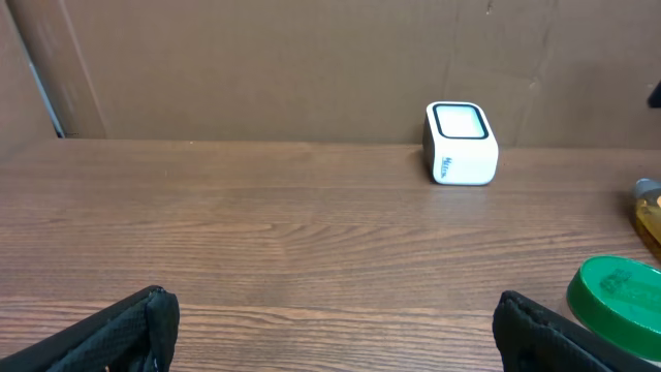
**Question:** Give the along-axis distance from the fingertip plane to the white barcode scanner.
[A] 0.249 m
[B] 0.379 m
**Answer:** [B] 0.379 m

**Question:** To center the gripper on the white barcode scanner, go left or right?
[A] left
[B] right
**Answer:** [B] right

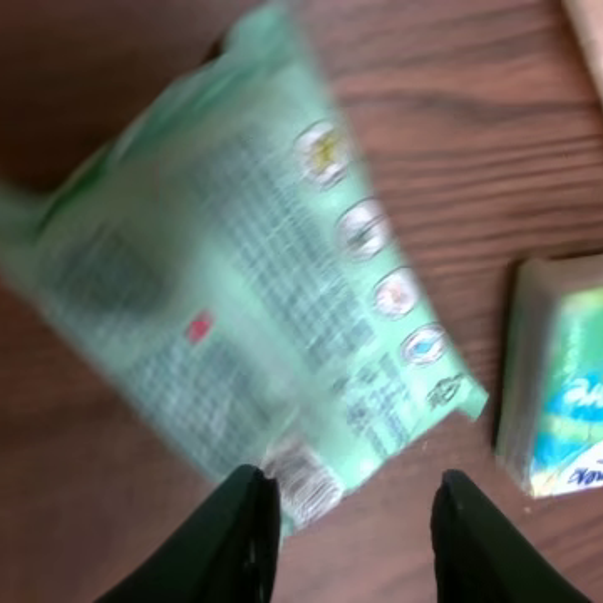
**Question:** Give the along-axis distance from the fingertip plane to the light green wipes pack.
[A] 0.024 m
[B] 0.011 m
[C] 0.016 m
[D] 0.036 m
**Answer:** [D] 0.036 m

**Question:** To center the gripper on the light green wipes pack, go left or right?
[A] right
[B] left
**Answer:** [B] left

